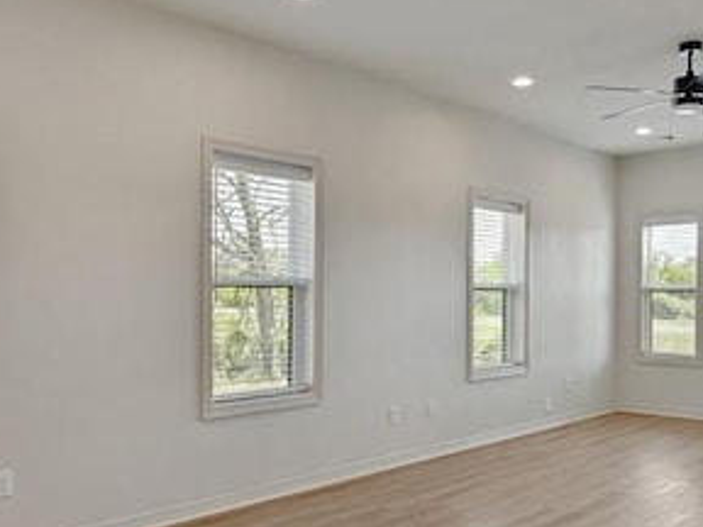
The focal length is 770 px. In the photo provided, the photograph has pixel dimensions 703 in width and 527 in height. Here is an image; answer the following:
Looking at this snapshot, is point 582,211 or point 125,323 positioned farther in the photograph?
point 582,211

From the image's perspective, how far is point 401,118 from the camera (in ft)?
19.7

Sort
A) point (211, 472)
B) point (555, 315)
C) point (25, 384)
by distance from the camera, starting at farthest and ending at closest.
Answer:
point (555, 315) > point (211, 472) > point (25, 384)

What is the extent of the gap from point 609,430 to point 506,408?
114 centimetres

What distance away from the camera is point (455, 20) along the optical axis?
180 inches

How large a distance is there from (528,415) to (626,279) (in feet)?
7.67

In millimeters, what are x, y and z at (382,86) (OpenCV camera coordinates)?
(237, -1302, 5828)

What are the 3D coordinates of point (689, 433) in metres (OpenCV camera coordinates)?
(3.20, 1.61, 7.05)

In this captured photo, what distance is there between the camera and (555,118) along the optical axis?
692 cm

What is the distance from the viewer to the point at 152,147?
4.40 meters

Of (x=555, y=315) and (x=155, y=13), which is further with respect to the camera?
(x=555, y=315)

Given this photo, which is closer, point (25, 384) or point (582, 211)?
point (25, 384)

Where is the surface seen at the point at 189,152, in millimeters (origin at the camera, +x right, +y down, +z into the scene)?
(-932, -632, 4580)

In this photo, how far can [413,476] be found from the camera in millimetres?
5440

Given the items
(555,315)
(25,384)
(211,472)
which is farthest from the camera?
(555,315)

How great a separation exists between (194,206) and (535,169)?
3903 mm

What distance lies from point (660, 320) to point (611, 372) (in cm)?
78

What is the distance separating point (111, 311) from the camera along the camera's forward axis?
4.18 m

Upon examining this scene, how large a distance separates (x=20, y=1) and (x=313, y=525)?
3105 millimetres

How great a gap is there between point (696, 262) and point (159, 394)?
5.98m

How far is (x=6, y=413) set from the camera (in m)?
3.77

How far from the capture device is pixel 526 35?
15.7 feet

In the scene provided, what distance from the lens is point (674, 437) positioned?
6.81m
